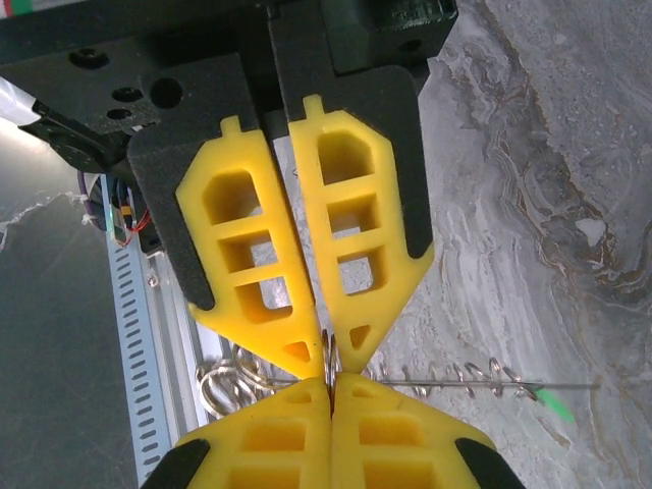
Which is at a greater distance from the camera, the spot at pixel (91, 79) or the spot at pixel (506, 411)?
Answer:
spot at pixel (506, 411)
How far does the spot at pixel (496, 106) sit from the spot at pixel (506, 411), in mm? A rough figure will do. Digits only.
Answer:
251
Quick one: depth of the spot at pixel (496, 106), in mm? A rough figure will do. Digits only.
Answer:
350
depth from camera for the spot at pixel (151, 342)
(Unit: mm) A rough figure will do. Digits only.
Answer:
390
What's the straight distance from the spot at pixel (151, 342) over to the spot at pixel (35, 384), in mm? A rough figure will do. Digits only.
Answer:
150
